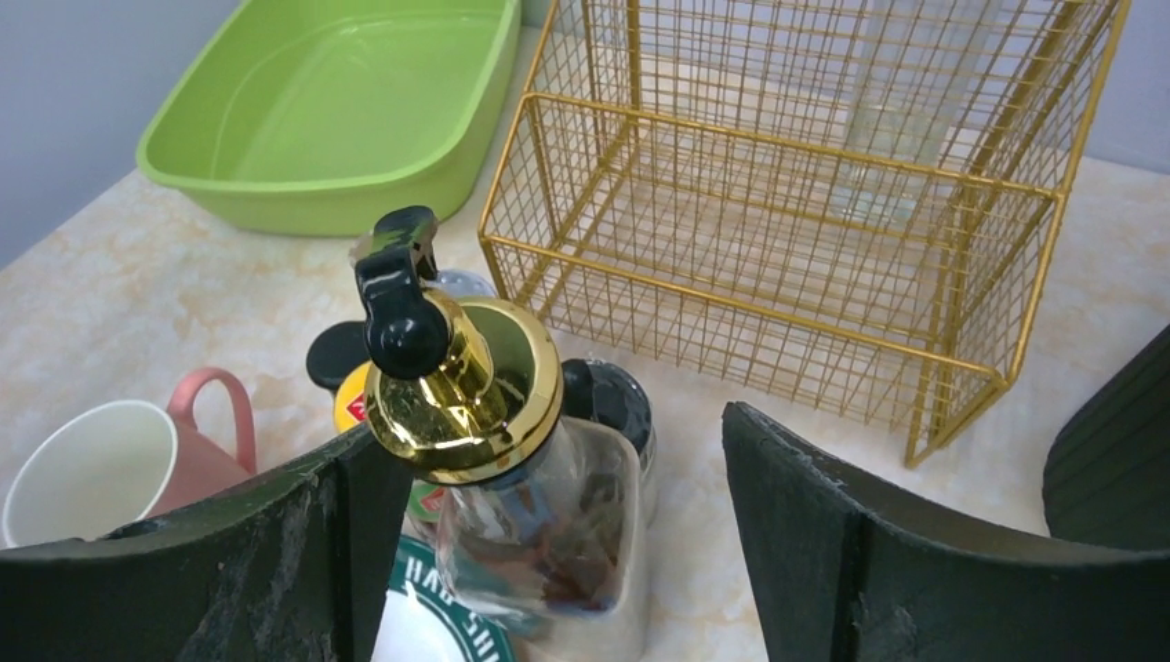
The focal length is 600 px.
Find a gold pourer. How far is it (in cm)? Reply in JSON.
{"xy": [465, 386], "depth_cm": 9.2}
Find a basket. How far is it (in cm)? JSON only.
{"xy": [668, 240], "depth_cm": 45.4}
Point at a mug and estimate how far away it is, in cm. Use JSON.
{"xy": [127, 462], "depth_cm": 32.4}
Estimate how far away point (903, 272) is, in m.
0.416
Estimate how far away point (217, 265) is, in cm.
49.6
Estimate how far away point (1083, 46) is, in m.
0.269
